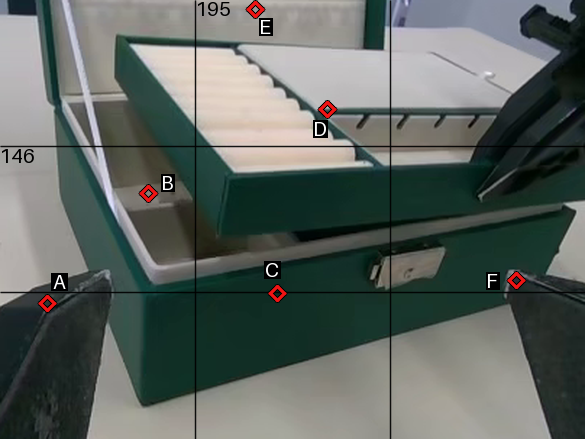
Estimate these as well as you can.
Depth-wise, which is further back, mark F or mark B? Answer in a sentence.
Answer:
Of mark F and mark B, the one with the larger depth is mark B.
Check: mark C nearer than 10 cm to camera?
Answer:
no
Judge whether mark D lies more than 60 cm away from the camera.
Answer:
no
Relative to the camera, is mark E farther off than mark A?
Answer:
yes
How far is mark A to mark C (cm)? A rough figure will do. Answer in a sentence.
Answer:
The estimated distance from mark C to mark A is 15 cm.
